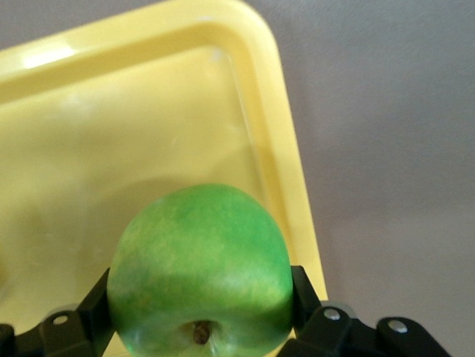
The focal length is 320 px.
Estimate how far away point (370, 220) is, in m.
0.226
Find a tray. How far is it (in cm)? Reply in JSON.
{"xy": [279, 142], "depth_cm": 17.4}
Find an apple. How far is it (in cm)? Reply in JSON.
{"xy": [200, 270], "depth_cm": 11.1}
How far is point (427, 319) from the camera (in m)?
0.255
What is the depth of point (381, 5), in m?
0.182
